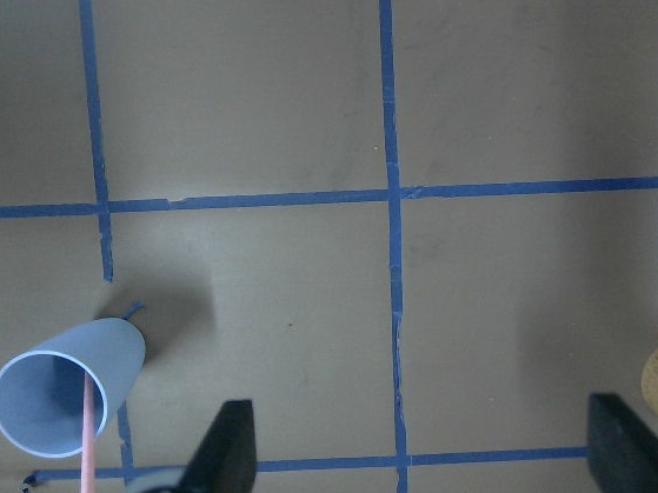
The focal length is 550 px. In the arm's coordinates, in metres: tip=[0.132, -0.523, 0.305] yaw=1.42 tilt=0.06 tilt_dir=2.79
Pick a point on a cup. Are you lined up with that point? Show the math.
Cup: at (111, 352)
Going straight down, the gripper lands at: (388, 258)
Error right in the picture ≈ -0.210 m
Error up in the picture ≈ -0.056 m
Picture right, in the arm's axes = (cos(yaw), sin(yaw)) = (cos(1.42), sin(1.42)) = (0.150, 0.989)
Picture up, in the arm's axes = (-sin(yaw), cos(yaw)) = (-0.989, 0.150)
Move = error right × picture right + error up × picture up = -0.210 × (0.150, 0.989) + (-0.056) × (-0.989, 0.150) = (0.024, -0.216) m
Target = tip + move = (0.132, -0.523) + (0.024, -0.216) = (0.156, -0.739) m
Length of the move = √(0.024² + (-0.216)²) = 0.217 m
Lined up (within 0.02 m)? 0.217 ≥ 0.02, so no
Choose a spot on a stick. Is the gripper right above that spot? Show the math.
Stick: at (85, 446)
Going straight down, the gripper lands at: (388, 258)
Error right in the picture ≈ -0.207 m
Error up in the picture ≈ -0.106 m
Picture right, in the arm's axes = (cos(yaw), sin(yaw)) = (cos(1.42), sin(1.42)) = (0.150, 0.989)
Picture up, in the arm's axes = (-sin(yaw), cos(yaw)) = (-0.989, 0.150)
Move = error right × picture right + error up × picture up = -0.207 × (0.150, 0.989) + (-0.106) × (-0.989, 0.150) = (0.074, -0.221) m
Target = tip + move = (0.132, -0.523) + (0.074, -0.221) = (0.206, -0.744) m
Length of the move = √(0.074² + (-0.221)²) = 0.233 m
Lined up (within 0.02 m)? 0.233 ≥ 0.02, so no
